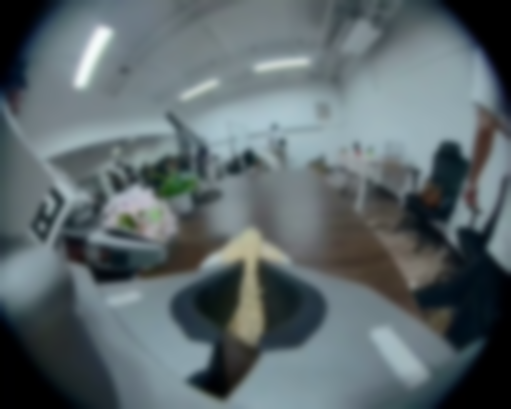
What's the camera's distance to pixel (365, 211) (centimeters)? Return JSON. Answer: {"answer_cm": 142}
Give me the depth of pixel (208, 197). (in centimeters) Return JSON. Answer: {"answer_cm": 65}
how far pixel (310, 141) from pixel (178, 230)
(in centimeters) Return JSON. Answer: {"answer_cm": 425}
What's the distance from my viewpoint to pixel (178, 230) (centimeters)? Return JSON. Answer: {"answer_cm": 38}
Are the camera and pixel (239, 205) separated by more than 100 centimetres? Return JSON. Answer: {"answer": false}
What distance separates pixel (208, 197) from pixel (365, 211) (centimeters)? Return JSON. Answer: {"answer_cm": 208}
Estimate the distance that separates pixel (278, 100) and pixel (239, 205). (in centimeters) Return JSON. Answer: {"answer_cm": 427}
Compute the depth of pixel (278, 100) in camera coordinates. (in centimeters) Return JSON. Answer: {"answer_cm": 312}
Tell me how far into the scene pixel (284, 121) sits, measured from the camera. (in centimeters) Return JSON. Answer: {"answer_cm": 337}
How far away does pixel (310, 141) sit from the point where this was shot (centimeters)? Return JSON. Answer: {"answer_cm": 343}
